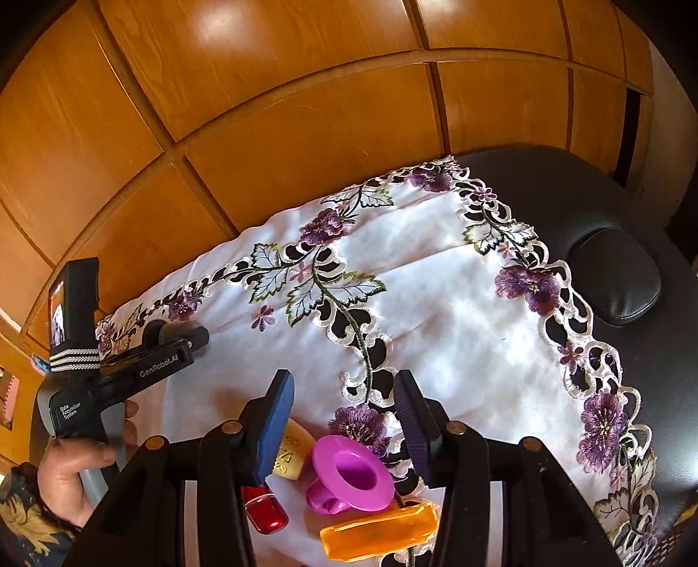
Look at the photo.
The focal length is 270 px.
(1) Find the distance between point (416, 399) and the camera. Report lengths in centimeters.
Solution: Roughly 9.4 cm from the viewpoint.
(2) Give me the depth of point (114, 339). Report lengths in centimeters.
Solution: The camera is 33.7 cm from point (114, 339).
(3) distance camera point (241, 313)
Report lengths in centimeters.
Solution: Looks like 27.4 cm.
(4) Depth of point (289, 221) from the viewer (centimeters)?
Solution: Around 33.4 cm.
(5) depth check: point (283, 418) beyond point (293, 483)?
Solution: No.
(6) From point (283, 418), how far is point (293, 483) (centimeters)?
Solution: About 10.9 cm, straight-line.
